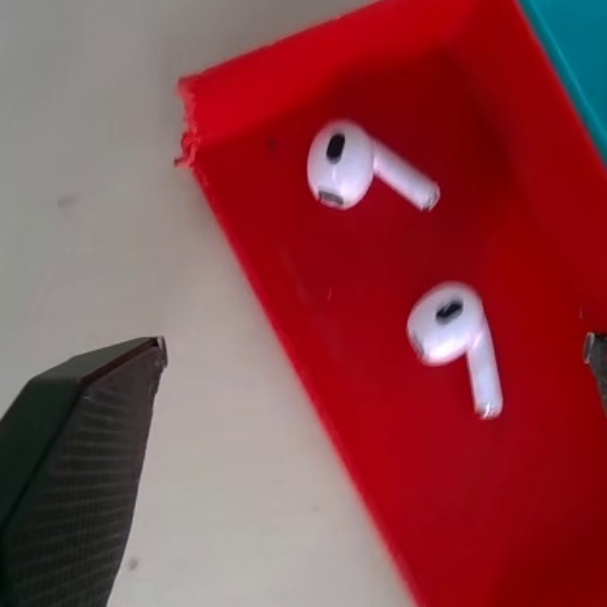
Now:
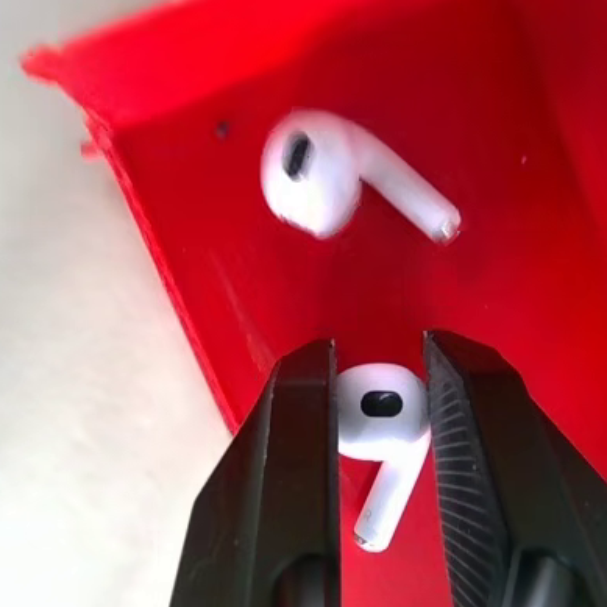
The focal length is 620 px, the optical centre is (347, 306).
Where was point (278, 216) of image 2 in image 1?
[316, 194]
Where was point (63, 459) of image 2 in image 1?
hidden
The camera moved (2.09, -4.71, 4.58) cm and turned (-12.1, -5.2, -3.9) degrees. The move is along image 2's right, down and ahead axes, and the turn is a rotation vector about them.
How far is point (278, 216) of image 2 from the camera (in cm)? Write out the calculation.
Same point in image 1: (316, 194)
Lens distortion: small
Without the rotation = (316, 194) rotated by (12.1, 5.2, 3.9) degrees = (385, 51)
Disparity in y = 51 - 216 = -165 px
Pixels from centre = 51 - 306 = -255 px
Depth = (focal length * move down - pixels from centre * move ahead) / disparity = (620 * (-4.71) - (-255) * 4.58) / (-165) = (-2920.2 - (-1167.9)) / (-165) = -1752.3 / (-165) = 10.6 cm
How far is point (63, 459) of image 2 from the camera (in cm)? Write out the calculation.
Same point in image 1: hidden, so can't triangulate
Depth ~ 12.9 cm
